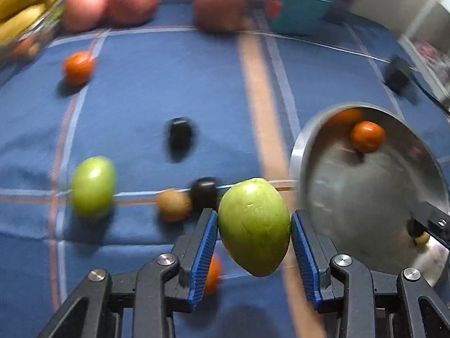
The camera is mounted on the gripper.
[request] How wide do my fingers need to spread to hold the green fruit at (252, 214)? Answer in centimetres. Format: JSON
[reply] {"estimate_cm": 3.5}
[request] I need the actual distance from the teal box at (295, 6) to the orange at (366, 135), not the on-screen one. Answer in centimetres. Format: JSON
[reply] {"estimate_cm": 20.8}
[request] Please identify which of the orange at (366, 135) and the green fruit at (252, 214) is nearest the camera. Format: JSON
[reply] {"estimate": "green fruit"}
